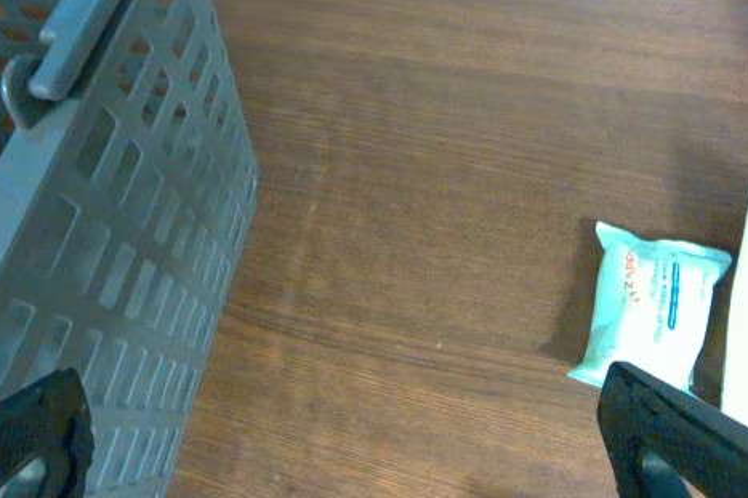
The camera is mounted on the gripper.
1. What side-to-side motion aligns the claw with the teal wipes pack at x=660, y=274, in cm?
20.6 centimetres right.
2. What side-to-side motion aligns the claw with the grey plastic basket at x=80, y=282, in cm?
9.1 centimetres left.
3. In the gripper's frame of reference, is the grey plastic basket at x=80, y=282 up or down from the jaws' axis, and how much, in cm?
2.8 centimetres down.
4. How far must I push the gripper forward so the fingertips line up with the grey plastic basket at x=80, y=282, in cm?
7.8 centimetres.
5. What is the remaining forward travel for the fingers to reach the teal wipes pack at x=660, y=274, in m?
0.216 metres.
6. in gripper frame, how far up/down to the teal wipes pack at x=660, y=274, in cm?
11.5 centimetres down.
